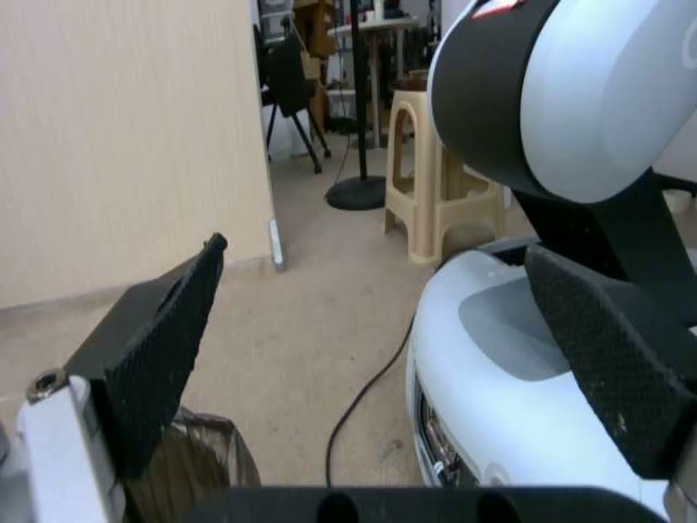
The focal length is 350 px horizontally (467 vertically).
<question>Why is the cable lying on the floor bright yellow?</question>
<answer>The cable on the floor is not yellow; it is dark.</answer>
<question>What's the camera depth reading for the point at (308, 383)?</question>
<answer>around 0.765 m</answer>
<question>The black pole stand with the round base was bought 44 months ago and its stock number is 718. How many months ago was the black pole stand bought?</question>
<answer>The black pole stand was bought 44 months ago.</answer>
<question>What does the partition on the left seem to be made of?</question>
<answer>Wood or wood-look board</answer>
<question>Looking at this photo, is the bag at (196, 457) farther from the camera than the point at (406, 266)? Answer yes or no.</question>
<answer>no</answer>
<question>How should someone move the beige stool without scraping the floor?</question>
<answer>Lift it rather than drag it</answer>
